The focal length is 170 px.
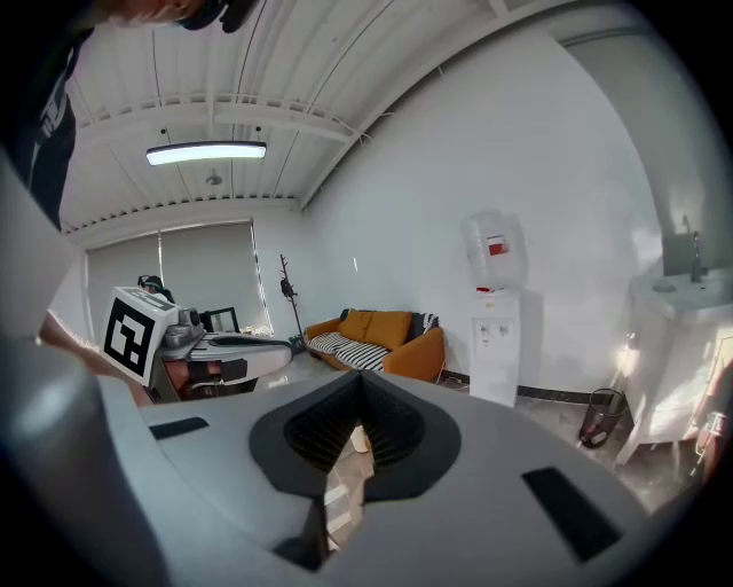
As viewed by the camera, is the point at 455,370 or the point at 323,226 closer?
the point at 455,370

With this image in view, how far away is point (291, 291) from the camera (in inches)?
103.22

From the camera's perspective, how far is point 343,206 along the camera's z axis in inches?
86.91

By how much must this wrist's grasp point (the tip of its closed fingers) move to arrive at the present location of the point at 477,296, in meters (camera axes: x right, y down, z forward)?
(0.662, 0.007, 0.818)

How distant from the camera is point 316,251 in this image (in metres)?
3.04

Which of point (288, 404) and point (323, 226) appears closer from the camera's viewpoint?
point (288, 404)

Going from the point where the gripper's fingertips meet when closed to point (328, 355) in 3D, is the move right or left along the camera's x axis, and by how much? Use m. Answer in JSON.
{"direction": "left", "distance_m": 0.435}

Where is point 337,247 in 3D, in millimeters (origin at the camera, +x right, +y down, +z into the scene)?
(-438, -578, 2474)

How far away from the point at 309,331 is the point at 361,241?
4.585 feet

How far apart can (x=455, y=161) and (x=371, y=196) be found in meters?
0.96

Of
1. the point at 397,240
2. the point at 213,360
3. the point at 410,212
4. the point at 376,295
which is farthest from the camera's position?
the point at 376,295

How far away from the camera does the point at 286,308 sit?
2.83 m

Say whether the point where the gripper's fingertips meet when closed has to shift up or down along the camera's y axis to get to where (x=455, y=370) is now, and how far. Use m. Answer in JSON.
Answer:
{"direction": "down", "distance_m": 0.706}

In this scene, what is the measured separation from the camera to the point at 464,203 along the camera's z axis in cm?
108.2

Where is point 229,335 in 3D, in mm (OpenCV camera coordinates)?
(-166, 59, 172)

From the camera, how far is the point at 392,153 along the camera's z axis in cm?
144.3

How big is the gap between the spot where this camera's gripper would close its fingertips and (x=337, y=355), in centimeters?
170.3

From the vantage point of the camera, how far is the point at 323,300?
312.2 centimetres

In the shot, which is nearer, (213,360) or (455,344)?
(213,360)

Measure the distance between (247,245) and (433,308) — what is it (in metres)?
3.05

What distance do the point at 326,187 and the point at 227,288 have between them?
2.30 meters

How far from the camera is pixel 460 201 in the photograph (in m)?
1.09

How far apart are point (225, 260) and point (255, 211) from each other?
1.01 m

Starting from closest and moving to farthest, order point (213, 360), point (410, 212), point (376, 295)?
point (213, 360), point (410, 212), point (376, 295)

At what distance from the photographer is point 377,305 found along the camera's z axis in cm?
201.3

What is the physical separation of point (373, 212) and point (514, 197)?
1.33m

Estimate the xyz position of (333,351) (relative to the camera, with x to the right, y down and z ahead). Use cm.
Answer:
(-35.0, 68.5, 173.1)
